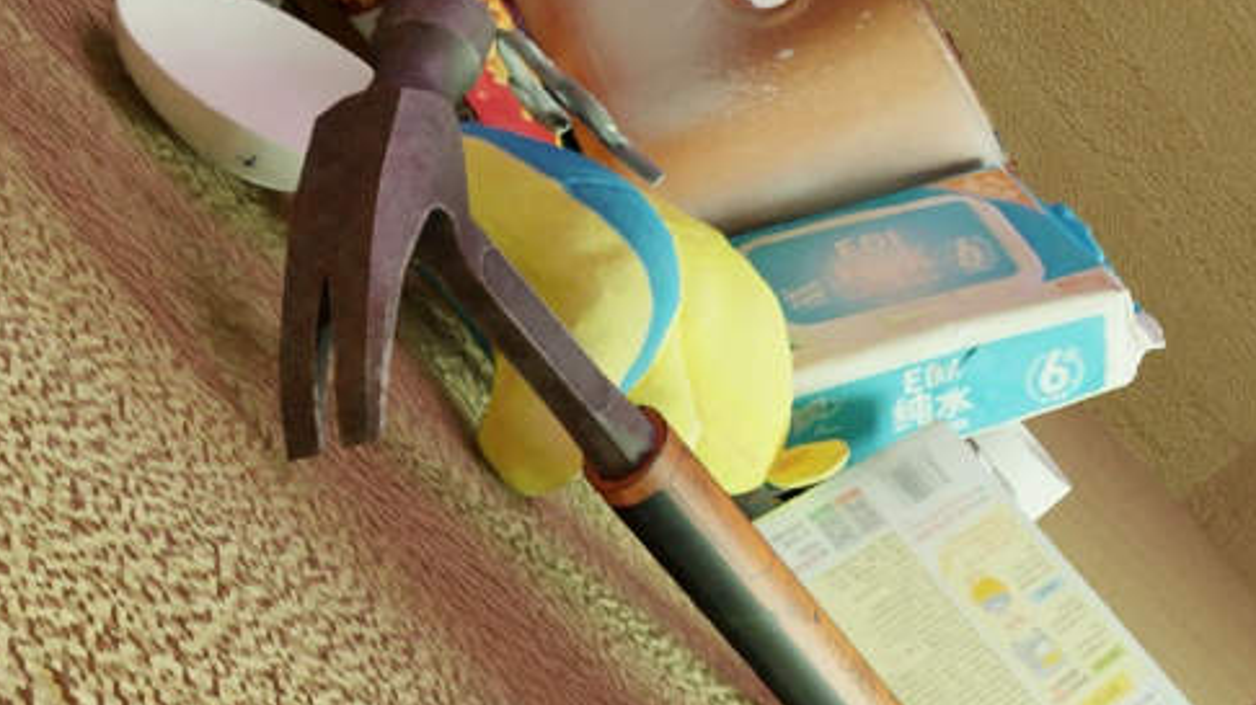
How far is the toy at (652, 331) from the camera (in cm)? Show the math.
Edges: (477, 445), (841, 445)
True span: about 12.4 cm
Span in the image = 841 - 477 = 364 px
Focal length: about 2370 px
Depth = focal length * true span / span in the image = 2370 * 12.4 / 364 = 80.7 cm
